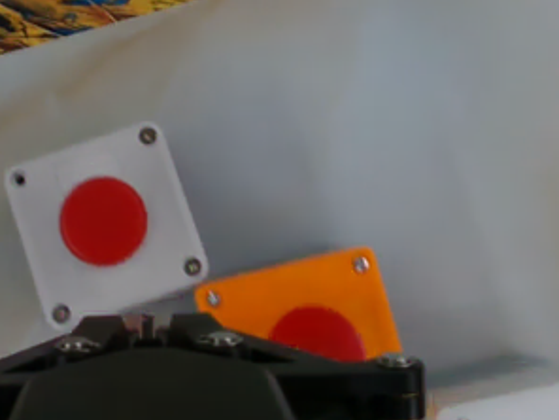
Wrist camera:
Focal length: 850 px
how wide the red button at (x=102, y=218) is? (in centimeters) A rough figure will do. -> 3 cm
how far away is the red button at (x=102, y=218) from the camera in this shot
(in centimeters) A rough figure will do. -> 33 cm
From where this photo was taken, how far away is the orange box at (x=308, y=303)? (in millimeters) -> 359 mm
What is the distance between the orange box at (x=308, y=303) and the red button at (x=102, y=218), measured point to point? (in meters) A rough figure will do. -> 0.10 m
